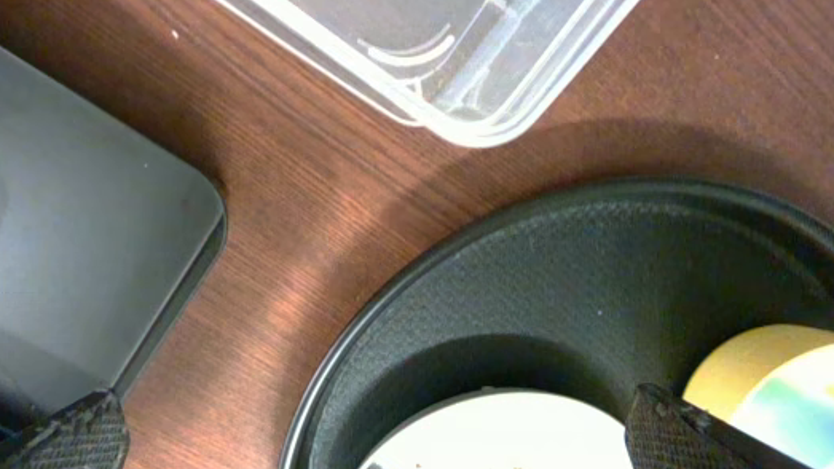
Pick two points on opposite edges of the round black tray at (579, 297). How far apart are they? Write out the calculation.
Real size: about 27.8 cm
Edges: (303, 398), (830, 230)
Size in the image = sqrt((830 - 303)^2 + (398 - 230)^2) = 553 px
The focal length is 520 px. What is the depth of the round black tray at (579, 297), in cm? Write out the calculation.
Distance = focal length * real size / size in the image = 520 * 27.8 / 553 = 26.1 cm
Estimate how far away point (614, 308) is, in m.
0.275
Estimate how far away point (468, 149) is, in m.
0.253
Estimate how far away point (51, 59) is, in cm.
22.7
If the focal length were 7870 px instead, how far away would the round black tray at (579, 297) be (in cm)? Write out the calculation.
Distance = focal length * real size / size in the image = 7870 * 27.8 / 553 = 395.6 cm
